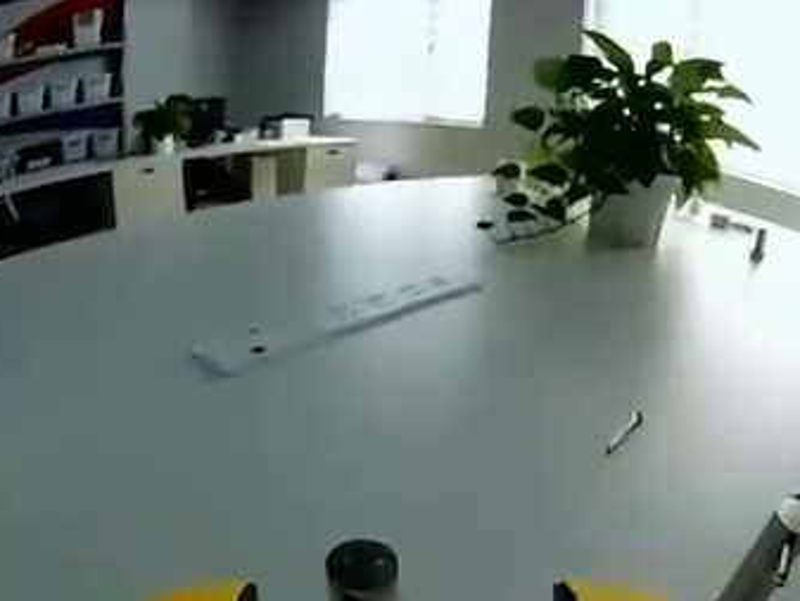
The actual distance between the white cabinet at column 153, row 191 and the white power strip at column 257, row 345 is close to 244 cm.
